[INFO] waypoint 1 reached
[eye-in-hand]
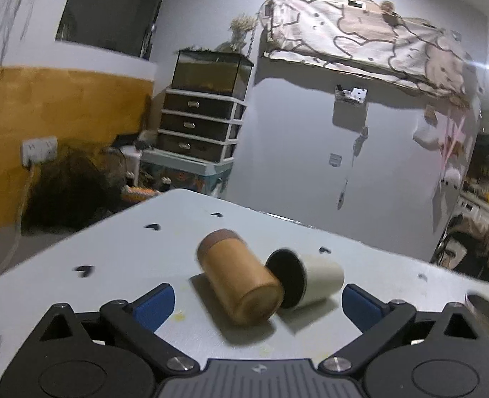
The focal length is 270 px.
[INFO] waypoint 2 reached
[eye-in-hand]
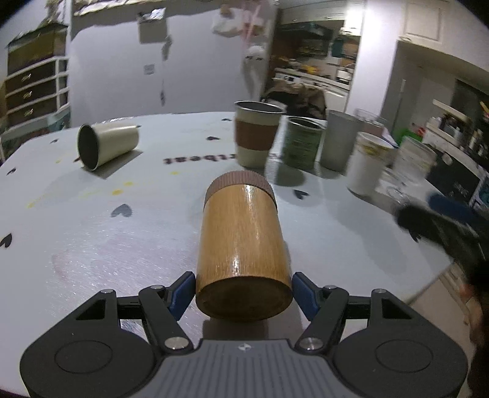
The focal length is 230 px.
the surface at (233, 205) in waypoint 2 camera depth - 0.161 meters.
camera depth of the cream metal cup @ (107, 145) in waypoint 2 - 0.307 meters.
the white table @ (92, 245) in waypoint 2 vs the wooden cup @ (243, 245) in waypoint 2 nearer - The wooden cup.
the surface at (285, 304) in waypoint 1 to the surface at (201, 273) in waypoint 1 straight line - 0.135 meters.
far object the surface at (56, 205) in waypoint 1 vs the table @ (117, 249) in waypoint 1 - The surface at (56, 205) in waypoint 1.
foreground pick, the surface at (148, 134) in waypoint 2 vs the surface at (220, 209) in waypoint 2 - The surface at (220, 209) in waypoint 2.
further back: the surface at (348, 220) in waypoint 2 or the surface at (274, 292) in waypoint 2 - The surface at (348, 220) in waypoint 2.
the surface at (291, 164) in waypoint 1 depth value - 1.223 meters.
